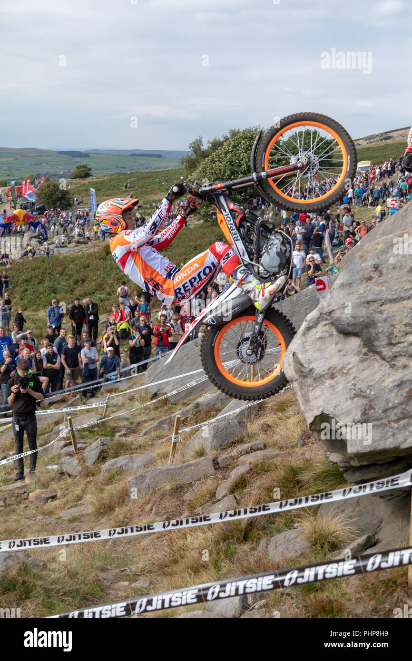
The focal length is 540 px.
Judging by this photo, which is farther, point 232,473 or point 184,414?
point 184,414

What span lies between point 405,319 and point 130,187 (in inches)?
2972

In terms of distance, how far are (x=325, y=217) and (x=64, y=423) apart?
11.7 m

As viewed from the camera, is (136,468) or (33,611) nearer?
(33,611)

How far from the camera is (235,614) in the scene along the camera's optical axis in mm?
4422

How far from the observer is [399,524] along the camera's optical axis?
478cm

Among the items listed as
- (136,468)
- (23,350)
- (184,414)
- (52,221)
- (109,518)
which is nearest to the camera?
(109,518)

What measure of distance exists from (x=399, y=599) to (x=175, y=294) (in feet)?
15.7

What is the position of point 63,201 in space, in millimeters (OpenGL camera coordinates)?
(-18799, 17042, -71688)

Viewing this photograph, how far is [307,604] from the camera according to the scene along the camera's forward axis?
4.23 m

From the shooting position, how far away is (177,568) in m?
5.71

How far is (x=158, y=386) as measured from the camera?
1289 cm

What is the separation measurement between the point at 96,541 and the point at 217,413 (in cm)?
408

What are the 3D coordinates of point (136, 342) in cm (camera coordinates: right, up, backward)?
(-189, -33, -1472)

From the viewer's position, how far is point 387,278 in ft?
15.4

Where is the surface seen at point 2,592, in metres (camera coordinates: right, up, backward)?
(-1.94, -2.50, -5.18)

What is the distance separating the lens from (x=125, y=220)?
767cm

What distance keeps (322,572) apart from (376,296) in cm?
224

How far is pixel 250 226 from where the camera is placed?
7.61 meters

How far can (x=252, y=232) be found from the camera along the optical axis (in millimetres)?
7570

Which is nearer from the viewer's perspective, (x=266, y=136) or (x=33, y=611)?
(x=33, y=611)

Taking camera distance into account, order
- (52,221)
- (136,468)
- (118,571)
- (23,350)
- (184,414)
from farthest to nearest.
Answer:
(52,221)
(23,350)
(184,414)
(136,468)
(118,571)

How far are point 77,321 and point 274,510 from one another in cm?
1415
